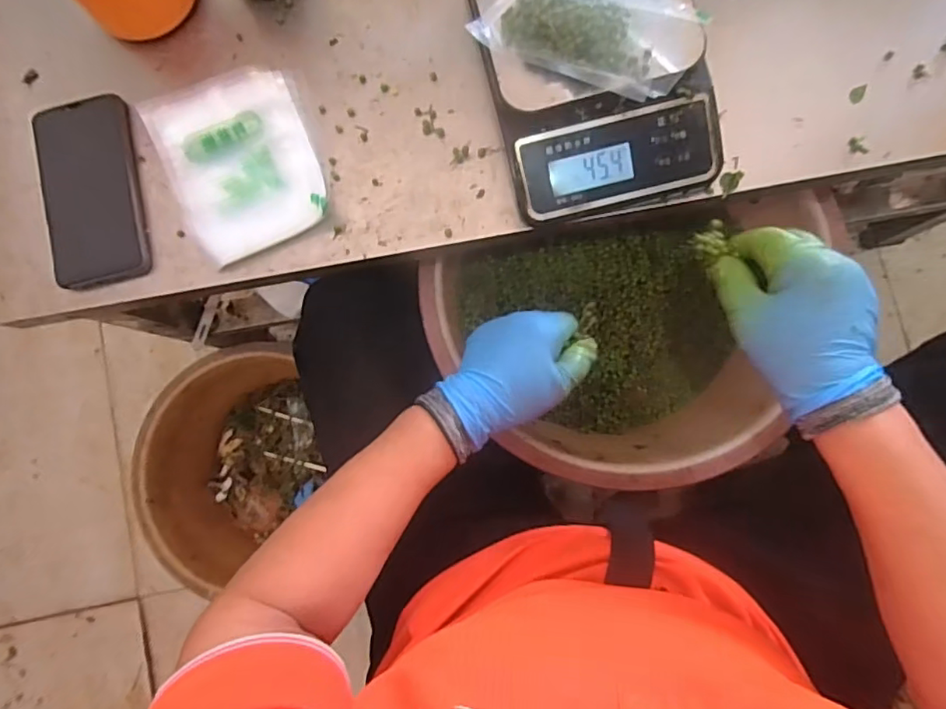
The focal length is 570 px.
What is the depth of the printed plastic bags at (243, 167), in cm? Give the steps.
Opposite edges: (206, 80), (276, 245)
Real span across the line of sight ≈ 14.2 cm
Span in pixels = √((276 - 206)² + (245 - 80)²) = 179 px
Depth = focal length · real span / span in pixels = 570 · 14.2 / 179 = 45.2 cm
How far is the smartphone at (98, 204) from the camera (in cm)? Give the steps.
Opposite edges: (78, 100), (107, 284)
Real span across the line of sight ≈ 15.0 cm
Span in pixels = √((107 - 78)² + (284 - 100)²) = 186 px
Depth = focal length · real span / span in pixels = 570 · 15.0 / 186 = 46.0 cm
